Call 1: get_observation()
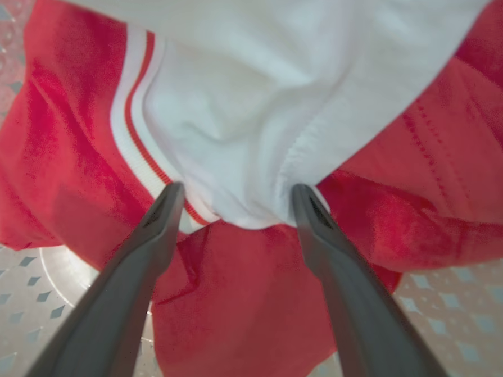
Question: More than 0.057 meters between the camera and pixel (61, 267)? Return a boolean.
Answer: True

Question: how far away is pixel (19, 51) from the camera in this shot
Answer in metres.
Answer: 0.090 meters.

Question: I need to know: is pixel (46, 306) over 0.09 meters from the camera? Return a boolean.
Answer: True

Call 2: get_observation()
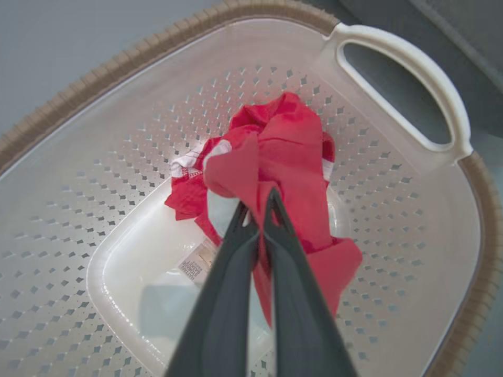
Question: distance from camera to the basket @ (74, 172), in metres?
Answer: 0.150 meters.

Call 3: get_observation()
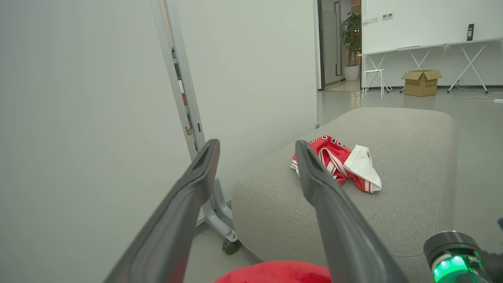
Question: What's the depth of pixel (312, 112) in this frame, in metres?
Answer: 1.389 meters.

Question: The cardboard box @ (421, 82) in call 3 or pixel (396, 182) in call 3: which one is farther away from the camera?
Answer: The cardboard box @ (421, 82) in call 3.

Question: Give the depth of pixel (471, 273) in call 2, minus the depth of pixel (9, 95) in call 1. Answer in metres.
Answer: 0.070 meters.

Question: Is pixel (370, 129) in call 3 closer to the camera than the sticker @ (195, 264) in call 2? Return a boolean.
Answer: False

